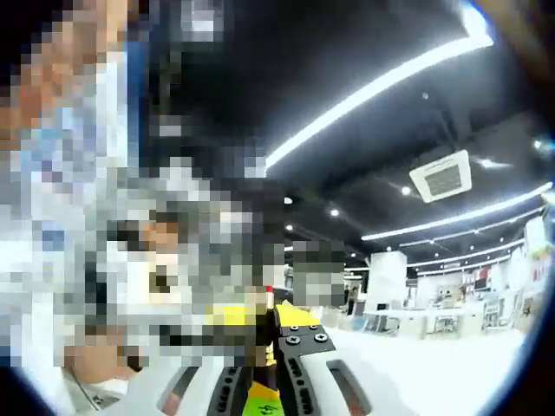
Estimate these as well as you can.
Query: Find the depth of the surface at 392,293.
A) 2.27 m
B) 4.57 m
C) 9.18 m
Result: B) 4.57 m
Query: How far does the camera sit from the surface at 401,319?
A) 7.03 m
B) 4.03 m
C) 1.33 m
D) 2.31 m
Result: D) 2.31 m
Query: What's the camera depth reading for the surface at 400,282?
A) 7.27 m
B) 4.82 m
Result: B) 4.82 m
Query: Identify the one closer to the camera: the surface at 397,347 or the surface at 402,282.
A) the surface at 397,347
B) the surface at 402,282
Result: A) the surface at 397,347
